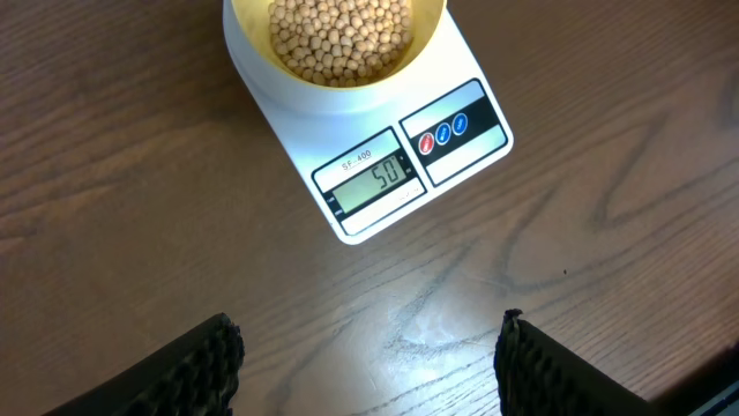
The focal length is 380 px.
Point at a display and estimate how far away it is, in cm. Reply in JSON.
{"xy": [383, 175], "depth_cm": 27.1}
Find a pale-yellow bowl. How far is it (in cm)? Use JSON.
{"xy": [247, 19], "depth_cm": 20.7}
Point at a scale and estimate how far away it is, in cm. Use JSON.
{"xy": [386, 143], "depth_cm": 26.8}
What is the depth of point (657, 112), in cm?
30.7
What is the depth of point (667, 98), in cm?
30.7
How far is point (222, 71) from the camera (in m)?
0.279
